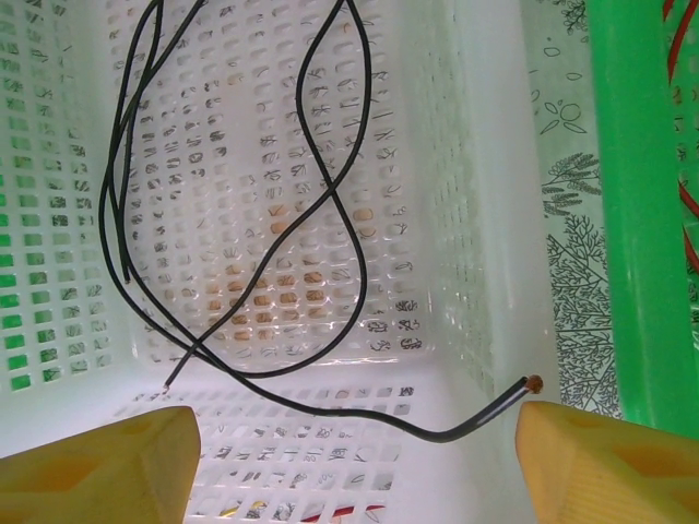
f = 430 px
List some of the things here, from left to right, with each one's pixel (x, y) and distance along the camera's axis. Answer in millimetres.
- black wire: [114, 146]; 255 mm
- black wire: [120, 212]; 257 mm
- white plastic basket: [442, 198]; 178 mm
- green plastic basket: [649, 129]; 101 mm

